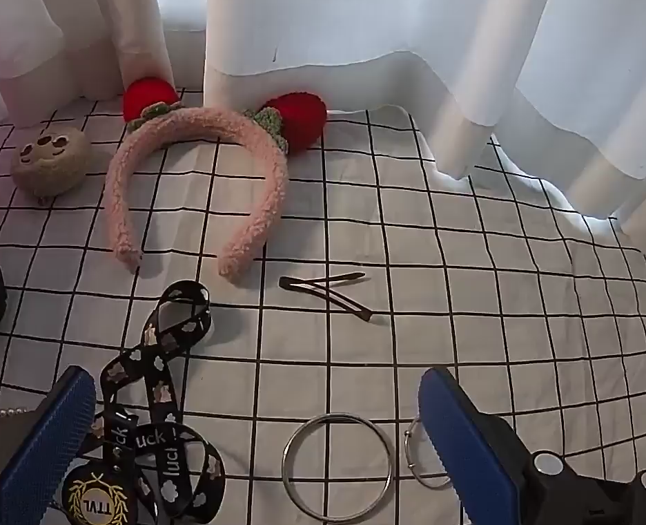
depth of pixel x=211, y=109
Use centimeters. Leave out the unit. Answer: 34.6
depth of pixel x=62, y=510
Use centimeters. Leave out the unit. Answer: 20.0
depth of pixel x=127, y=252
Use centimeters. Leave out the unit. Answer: 28.0
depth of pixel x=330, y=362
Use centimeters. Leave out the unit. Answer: 28.6
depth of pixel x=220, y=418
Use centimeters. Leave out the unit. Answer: 25.6
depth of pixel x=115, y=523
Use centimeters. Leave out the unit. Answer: 19.9
